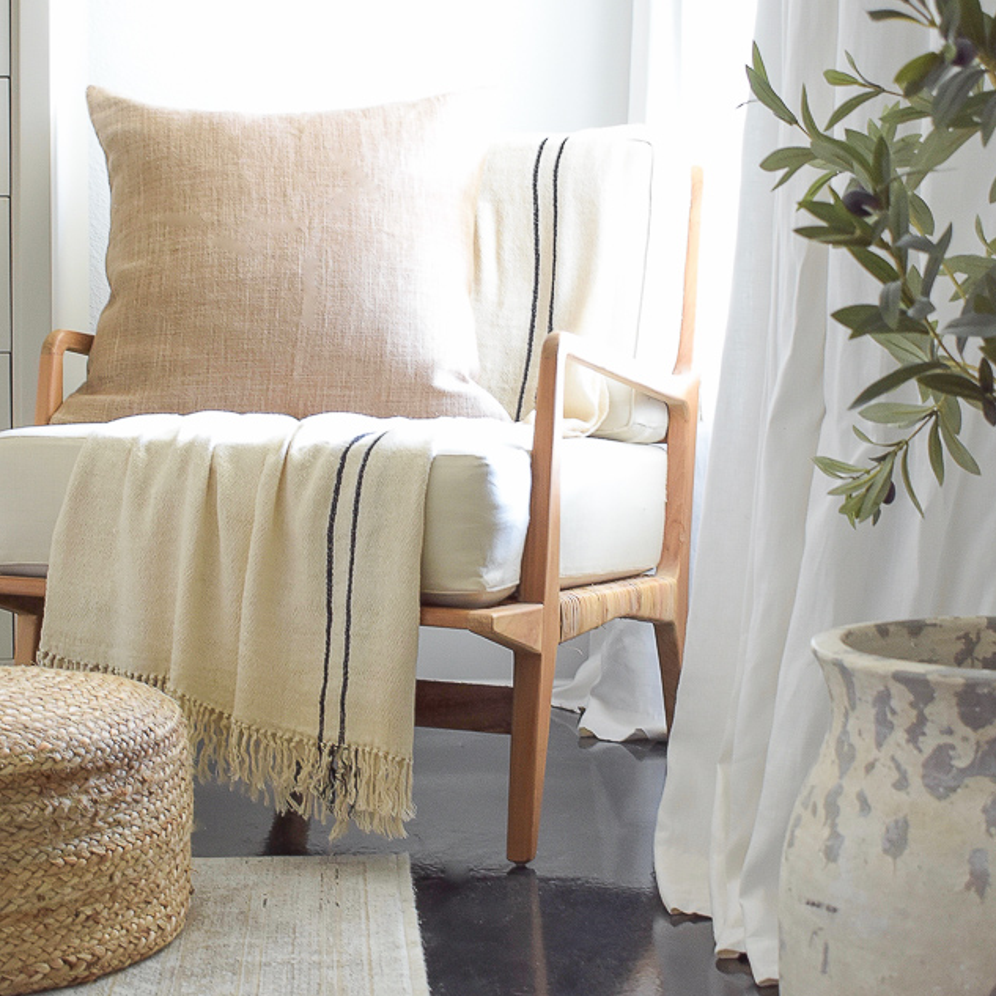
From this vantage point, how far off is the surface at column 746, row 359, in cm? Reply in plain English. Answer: Measured from the camera, the surface at column 746, row 359 is 224.0cm away.
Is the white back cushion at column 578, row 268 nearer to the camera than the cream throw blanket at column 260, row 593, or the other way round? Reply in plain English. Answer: The cream throw blanket at column 260, row 593 and the white back cushion at column 578, row 268 differ in depth, and the closer of them is the cream throw blanket.
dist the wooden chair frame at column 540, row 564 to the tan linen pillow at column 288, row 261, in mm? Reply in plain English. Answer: The wooden chair frame at column 540, row 564 and the tan linen pillow at column 288, row 261 sit about 606mm from each other.
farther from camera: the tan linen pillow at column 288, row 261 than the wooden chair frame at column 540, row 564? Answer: yes
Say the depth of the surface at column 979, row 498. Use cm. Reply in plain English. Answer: The camera sees the surface at column 979, row 498 at a depth of 194.0cm.
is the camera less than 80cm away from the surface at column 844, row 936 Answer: no
